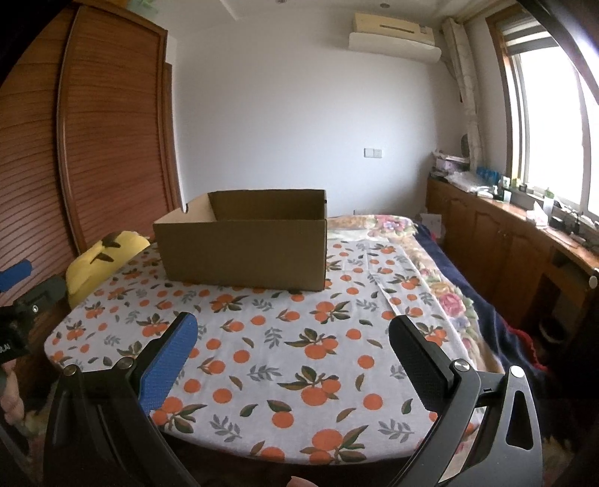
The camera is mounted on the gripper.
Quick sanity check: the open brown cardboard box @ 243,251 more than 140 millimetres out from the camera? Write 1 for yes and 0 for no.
1
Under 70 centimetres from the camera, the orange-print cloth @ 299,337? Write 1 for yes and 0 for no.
1
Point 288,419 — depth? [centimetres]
The depth is 17.9 centimetres.
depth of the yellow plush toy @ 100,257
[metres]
About 0.592 metres.
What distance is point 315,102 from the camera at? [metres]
Around 1.774 metres.
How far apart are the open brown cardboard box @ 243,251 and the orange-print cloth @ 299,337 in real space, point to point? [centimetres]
It comes to 15.7 centimetres.
